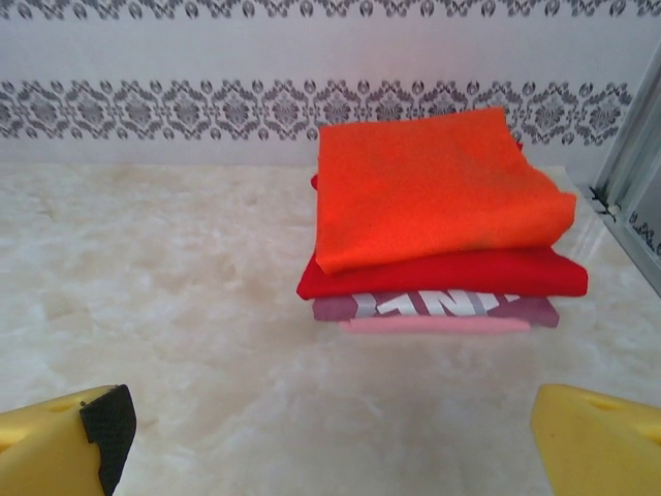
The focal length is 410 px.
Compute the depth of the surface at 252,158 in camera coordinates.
51.0 centimeters.
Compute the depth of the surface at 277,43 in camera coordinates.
42.6 centimeters.
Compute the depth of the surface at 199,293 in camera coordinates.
34.5 centimeters.
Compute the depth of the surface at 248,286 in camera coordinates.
35.1 centimeters.
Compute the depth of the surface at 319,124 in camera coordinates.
47.7 centimeters.
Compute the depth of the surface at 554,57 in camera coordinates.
41.4 centimeters.
